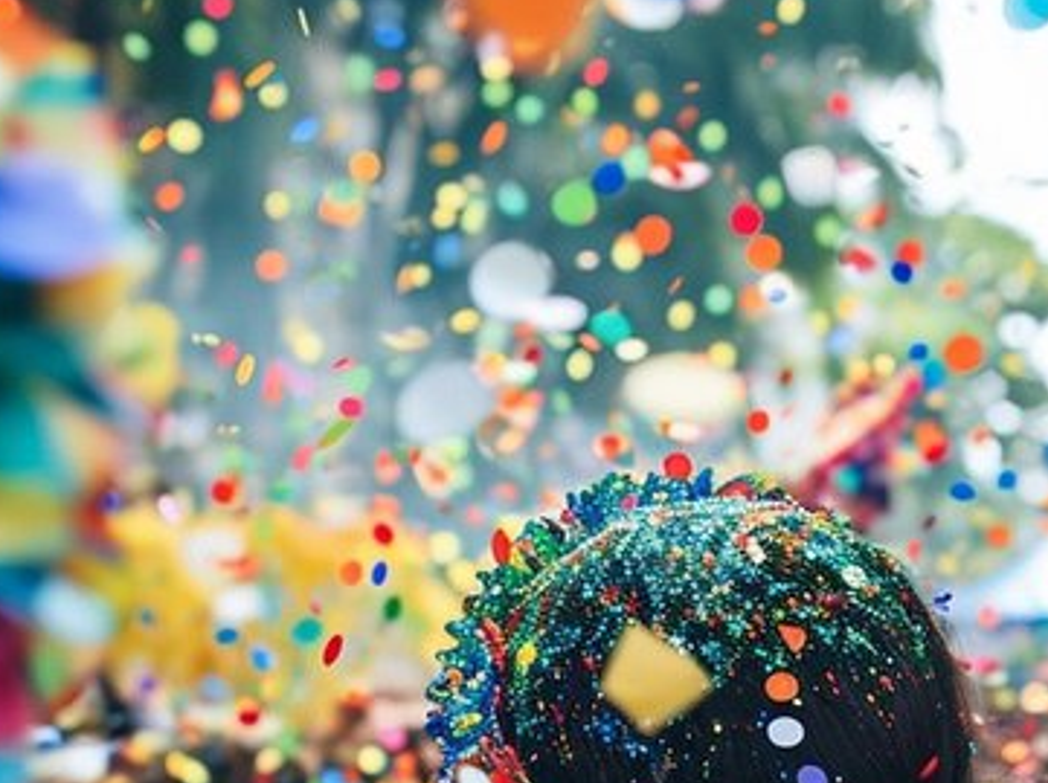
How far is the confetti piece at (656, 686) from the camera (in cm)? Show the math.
Edges: (621, 633), (693, 708)
Actual span: about 7.5 cm
Span in pixels = sqrt((693 - 621)^2 + (708 - 633)^2) = 104 px
Focal length: about 1800 px
Distance = focal length * actual span / span in pixels = 1800 * 7.5 / 104 = 129.8 cm
